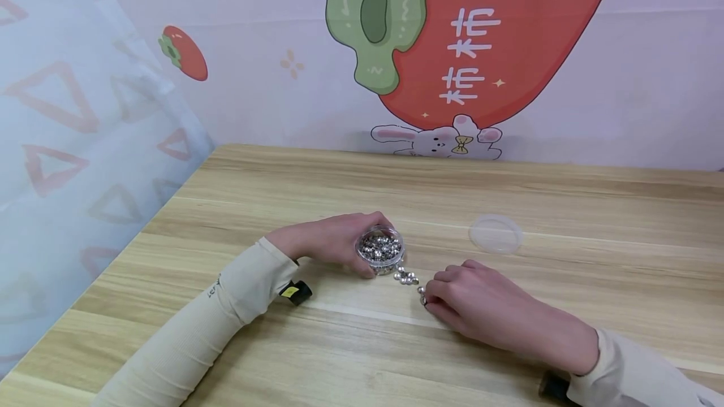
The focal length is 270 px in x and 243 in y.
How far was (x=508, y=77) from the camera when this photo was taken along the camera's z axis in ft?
1.271

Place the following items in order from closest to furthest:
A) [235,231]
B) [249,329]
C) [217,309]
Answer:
1. [217,309]
2. [249,329]
3. [235,231]

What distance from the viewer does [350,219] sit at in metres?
0.358

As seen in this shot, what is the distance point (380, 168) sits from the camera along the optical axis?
1.738ft

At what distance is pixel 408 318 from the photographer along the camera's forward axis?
332 mm

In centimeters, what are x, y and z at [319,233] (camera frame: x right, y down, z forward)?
(-5.9, 4.0, 32.1)

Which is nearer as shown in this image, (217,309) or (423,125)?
(217,309)

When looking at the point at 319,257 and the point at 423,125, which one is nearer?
the point at 319,257

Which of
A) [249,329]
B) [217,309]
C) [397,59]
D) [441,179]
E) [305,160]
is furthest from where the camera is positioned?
[305,160]

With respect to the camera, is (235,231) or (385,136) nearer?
(235,231)

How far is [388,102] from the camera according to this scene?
1.461ft

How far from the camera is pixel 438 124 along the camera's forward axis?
465mm

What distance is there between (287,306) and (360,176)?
28.2 centimetres

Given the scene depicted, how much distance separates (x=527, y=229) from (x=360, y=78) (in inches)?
14.54

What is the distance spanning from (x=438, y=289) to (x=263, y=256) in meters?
0.196

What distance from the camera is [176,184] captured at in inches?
22.00

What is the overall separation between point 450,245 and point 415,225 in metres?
0.064

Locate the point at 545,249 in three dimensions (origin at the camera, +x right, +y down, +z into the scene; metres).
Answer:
(0.257, 0.074, 0.388)

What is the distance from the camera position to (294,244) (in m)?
0.303

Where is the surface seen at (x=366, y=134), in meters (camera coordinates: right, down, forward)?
(-0.005, -0.147, 0.514)

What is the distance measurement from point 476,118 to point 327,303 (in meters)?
0.393

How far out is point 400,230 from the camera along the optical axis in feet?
1.418

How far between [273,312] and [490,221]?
35.3cm
